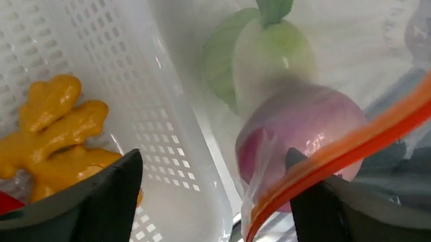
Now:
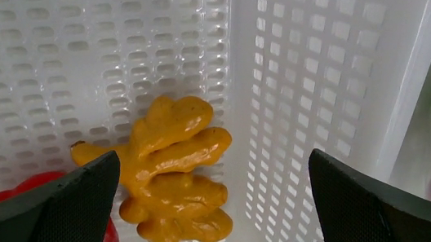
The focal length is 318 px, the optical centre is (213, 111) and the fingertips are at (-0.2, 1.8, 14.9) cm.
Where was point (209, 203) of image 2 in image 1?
[105, 164]
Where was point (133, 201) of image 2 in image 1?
[36, 180]
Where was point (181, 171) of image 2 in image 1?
[73, 143]
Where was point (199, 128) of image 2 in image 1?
[73, 97]
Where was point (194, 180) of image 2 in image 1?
[87, 150]
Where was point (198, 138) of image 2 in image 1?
[77, 109]
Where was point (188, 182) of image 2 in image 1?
[82, 152]
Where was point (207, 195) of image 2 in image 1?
[102, 159]
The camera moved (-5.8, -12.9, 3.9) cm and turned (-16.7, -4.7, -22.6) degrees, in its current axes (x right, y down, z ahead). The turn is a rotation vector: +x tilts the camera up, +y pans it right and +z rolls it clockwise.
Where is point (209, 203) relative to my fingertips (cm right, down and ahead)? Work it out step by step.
Same point in image 1: (105, 164)
Lens distortion: small
Without the rotation = (105, 164) rotated by (16.7, 4.7, 22.6) degrees = (138, 33)
Disparity in y = 33 − 203 = -170 px
Pixels from centre = 33 − 111 = -78 px
Depth = (focal length × move down − pixels from centre × move ahead) ÷ disparity = (318 × (-12.9) − (-78) × 3.9) ÷ (-170) = (-4102.2 − (-304.2)) ÷ (-170) = -3798 ÷ (-170) = 22.3 cm
Right of the camera = (x − centre x) × depth ÷ focal length = (209 − 213) × 22.3 ÷ 318 = -0.3 cm
Down from the camera = (y − centre y) × depth ÷ focal length = (203 − 111) × 22.3 ÷ 318 = 6.5 cm
Offset = (right, down, depth) − fingertips = (-0.3, 6.5, 22.3) − (-0.2, 1.8, 14.9) = (-0.1, 4.7, 7.4) cm
Between the fingers? no
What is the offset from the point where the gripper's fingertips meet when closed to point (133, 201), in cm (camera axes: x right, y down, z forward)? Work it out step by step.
Same point in image 1: (36, 180)
Lens distortion: small
Without the rotation = (36, 180) rotated by (16.7, 4.7, 22.6) degrees = (72, 22)
Disparity in y = 22 − 201 = -179 px
Pixels from centre = 22 − 111 = -89 px
Depth = (focal length × move down − pixels from centre × move ahead) ÷ disparity = (318 × (-12.9) − (-89) × 3.9) ÷ (-179) = (-4102.2 − (-347.1)) ÷ (-179) = -3755.1 ÷ (-179) = 21.0 cm
Right of the camera = (x − centre x) × depth ÷ focal length = (133 − 213) × 21.0 ÷ 318 = -5.3 cm
Down from the camera = (y − centre y) × depth ÷ focal length = (201 − 111) × 21.0 ÷ 318 = 5.9 cm
Offset = (right, down, depth) − fingertips = (-5.3, 5.9, 21.0) − (-0.2, 1.8, 14.9) = (-5.1, 4.1, 6.1) cm
Between the fingers? no
